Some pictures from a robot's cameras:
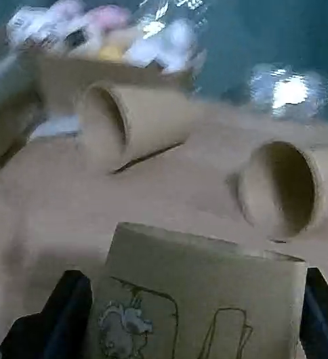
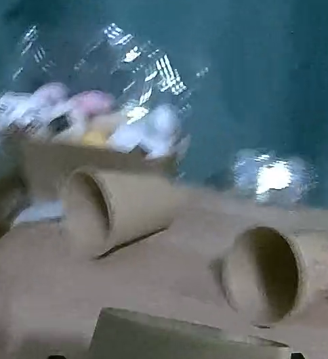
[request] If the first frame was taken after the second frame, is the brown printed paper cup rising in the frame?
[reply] yes
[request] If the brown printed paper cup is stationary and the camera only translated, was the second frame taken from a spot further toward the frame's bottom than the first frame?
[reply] no
